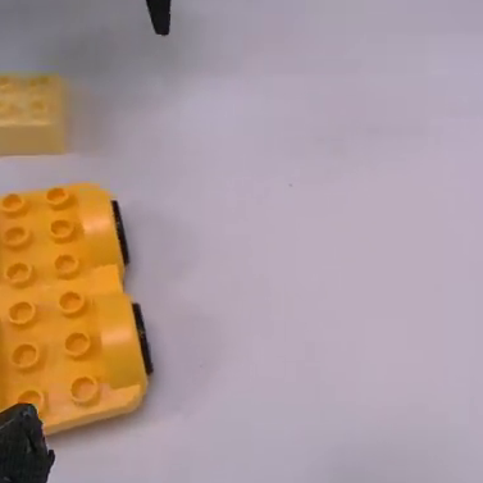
Input: How far in front of the tool tip does the yellow block at <51, 338> sit along the tool axis, ignoring sideways offset?
Output: About 6.8 centimetres
Input: Compared with the jaws, is the yellow block at <51, 338> on the left or the right?
Output: Left
